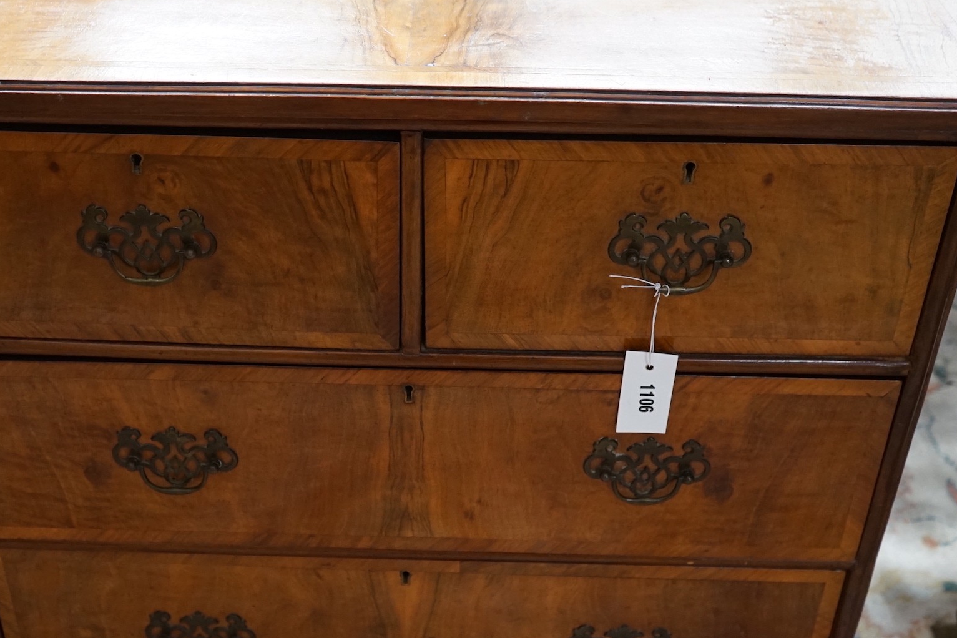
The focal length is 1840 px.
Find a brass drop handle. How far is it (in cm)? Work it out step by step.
Location: (680, 250)
Edges: (608, 249), (750, 253)
Apparent size = sqrt((750 - 608)^2 + (253 - 249)^2) = 142 px
Physical size: about 9.2 cm
Depth = focal length * physical size / apparent size = 1840 * 9.2 / 142 = 119.2 cm
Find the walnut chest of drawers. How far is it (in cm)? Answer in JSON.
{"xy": [414, 298], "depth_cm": 122.5}
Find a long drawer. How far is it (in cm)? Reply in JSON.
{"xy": [410, 459], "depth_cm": 131.1}
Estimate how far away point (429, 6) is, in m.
1.242
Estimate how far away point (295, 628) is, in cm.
142.3
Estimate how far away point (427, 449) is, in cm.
130.4
